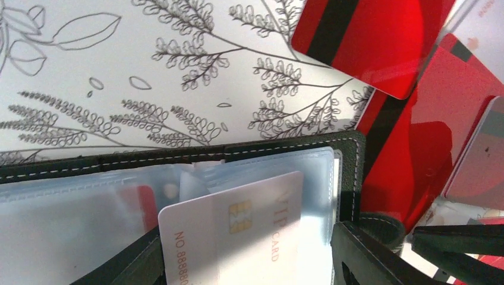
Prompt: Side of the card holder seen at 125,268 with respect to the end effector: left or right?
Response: left

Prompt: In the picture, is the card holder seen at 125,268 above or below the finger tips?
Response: below

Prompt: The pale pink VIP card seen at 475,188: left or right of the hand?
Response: right

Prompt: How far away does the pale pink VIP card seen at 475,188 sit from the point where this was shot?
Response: 13.5 centimetres

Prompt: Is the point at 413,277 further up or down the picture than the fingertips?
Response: down

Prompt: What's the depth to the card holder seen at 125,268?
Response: 6.0 centimetres

